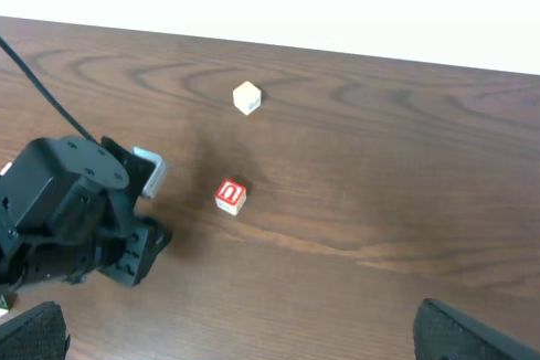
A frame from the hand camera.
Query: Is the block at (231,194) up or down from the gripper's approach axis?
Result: down
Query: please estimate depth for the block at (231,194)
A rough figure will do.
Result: 18 inches
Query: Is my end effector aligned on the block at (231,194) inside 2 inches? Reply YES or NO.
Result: NO
